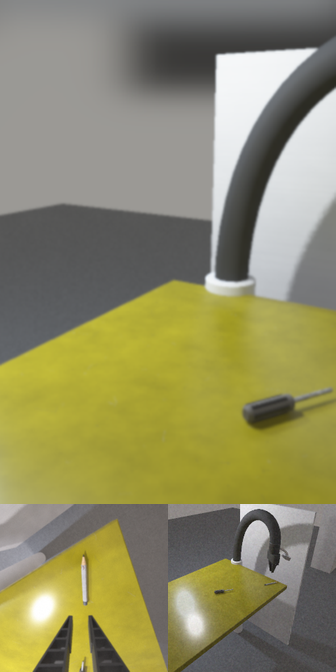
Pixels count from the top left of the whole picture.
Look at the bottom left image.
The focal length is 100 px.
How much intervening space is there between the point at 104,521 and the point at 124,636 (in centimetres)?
81.1

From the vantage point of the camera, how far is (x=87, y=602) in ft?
0.674

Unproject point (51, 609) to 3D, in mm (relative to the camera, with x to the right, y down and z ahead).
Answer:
(-68, 45, 212)

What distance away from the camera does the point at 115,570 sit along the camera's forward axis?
0.174m

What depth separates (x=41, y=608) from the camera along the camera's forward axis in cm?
21.1

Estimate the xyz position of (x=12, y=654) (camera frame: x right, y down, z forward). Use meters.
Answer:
(-0.212, 0.196, 0.294)

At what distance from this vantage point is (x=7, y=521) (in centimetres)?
38.8

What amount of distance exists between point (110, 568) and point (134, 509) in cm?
84.6

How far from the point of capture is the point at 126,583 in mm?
186

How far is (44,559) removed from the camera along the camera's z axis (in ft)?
2.865

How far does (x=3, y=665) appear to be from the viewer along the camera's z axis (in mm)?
324

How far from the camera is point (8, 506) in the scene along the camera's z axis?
1.009 ft

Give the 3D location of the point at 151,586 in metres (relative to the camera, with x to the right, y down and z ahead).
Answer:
(0.690, -0.015, 1.059)

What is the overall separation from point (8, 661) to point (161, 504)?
121.0 centimetres

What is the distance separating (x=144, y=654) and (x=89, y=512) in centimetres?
87.8

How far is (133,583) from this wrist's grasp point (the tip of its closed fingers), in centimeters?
13.0

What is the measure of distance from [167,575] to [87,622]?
1.125 metres

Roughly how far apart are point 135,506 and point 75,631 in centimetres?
92.6

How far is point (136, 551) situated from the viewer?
0.885m
